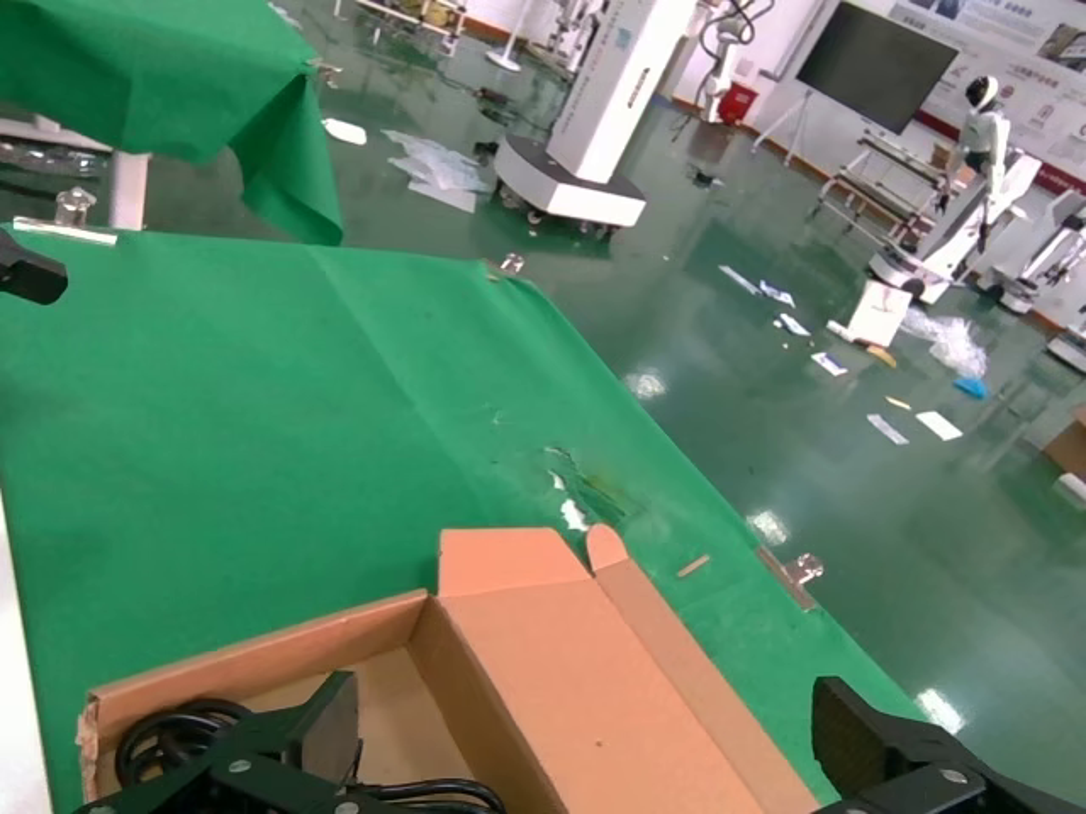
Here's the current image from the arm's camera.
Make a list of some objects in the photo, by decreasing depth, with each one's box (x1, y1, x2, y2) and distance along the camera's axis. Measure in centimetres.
1. black display screen: [798, 2, 957, 134], 582.0 cm
2. white humanoid robot: [972, 190, 1086, 314], 551.9 cm
3. white robot base: [869, 244, 950, 304], 486.8 cm
4. clear plastic bag: [901, 307, 988, 380], 451.5 cm
5. white humanoid robot: [869, 76, 1040, 304], 449.8 cm
6. white paper piece: [847, 282, 913, 348], 358.1 cm
7. white paper piece: [916, 410, 962, 441], 329.8 cm
8. clear plastic bag: [382, 131, 489, 192], 321.6 cm
9. white paper piece: [322, 119, 368, 146], 308.5 cm
10. white paper piece: [409, 181, 477, 214], 305.5 cm
11. white robot base: [494, 136, 647, 234], 295.0 cm
12. green tablecloth: [0, 0, 341, 244], 114.6 cm
13. green tablecloth: [0, 232, 913, 812], 47.9 cm
14. open cardboard box: [78, 526, 818, 814], 40.2 cm

